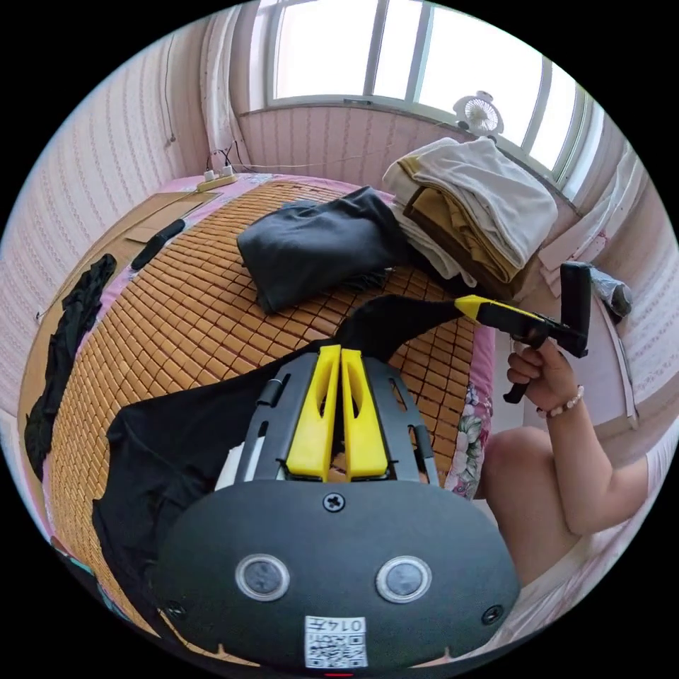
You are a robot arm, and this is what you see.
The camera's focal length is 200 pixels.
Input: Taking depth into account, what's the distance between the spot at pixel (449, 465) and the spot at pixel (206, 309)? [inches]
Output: 20.1 inches.
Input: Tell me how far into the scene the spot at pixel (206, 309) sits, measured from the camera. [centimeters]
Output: 33.9 centimeters.
